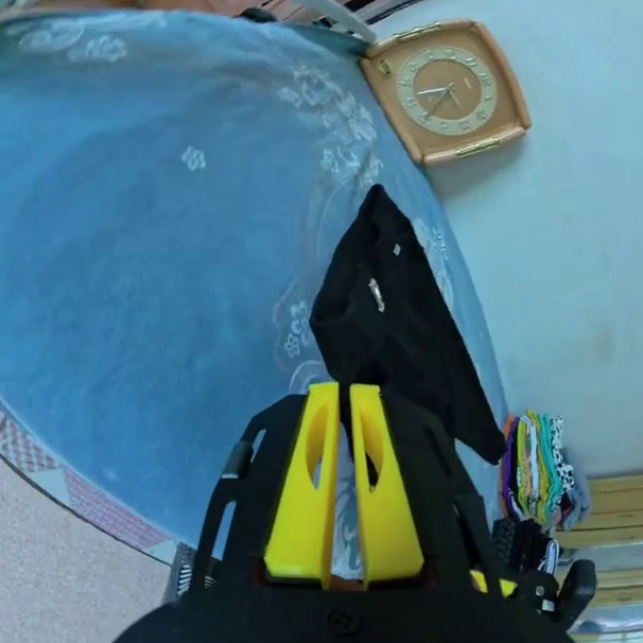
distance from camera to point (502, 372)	53.3 inches.
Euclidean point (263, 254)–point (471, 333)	34.7 inches.
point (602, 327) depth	37.4 inches.
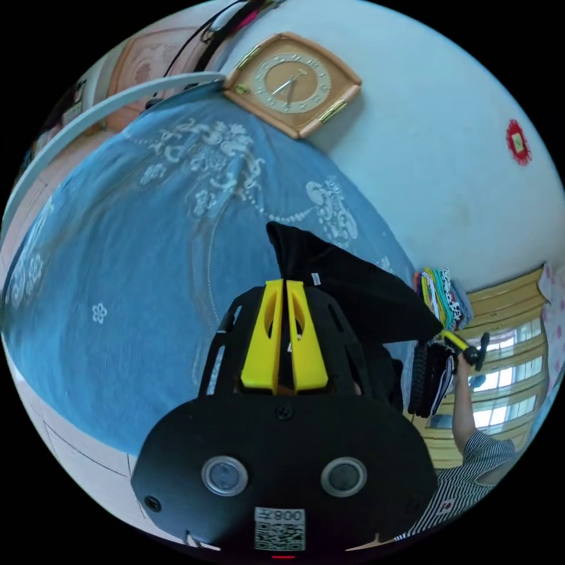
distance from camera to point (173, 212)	9.6 inches.
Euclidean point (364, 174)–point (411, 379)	49.4 inches.
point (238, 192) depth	13.2 inches.
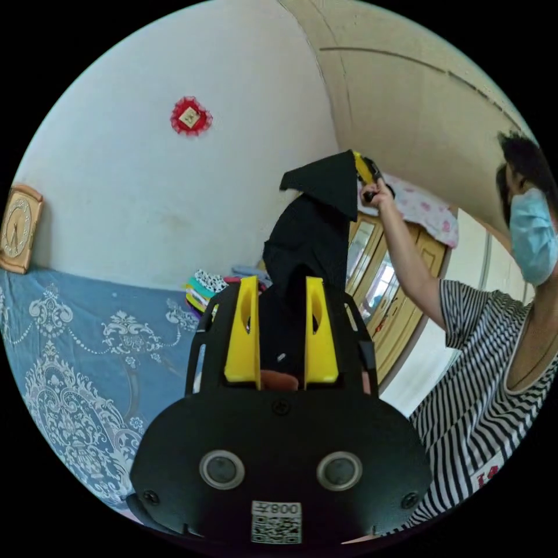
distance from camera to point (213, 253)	53.9 inches.
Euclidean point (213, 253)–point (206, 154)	32.0 inches.
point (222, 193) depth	44.7 inches.
